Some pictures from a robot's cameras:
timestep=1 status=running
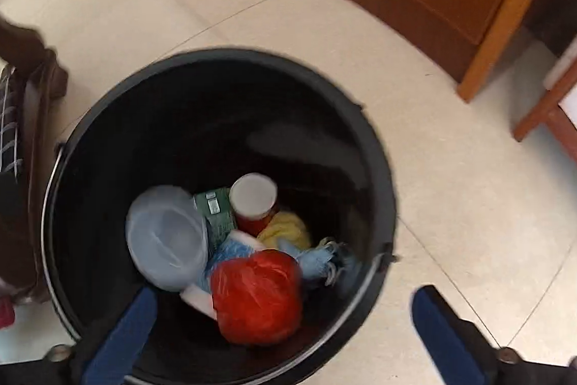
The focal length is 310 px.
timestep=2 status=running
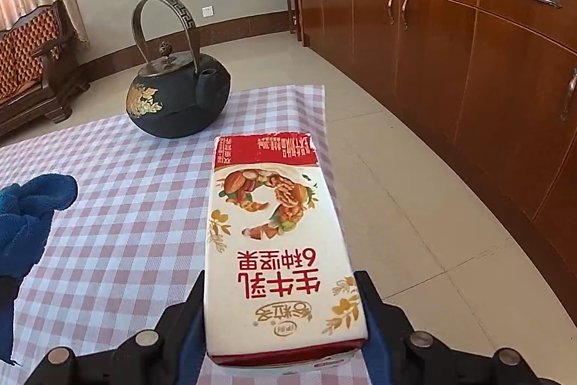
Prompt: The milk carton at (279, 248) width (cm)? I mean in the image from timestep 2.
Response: 4.8

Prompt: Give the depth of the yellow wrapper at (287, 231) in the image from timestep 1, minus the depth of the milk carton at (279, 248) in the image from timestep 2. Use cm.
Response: 23.4

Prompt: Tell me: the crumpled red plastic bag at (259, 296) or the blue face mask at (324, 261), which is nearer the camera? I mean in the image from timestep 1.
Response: crumpled red plastic bag

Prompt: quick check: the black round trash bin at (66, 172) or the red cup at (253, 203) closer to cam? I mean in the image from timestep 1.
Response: black round trash bin

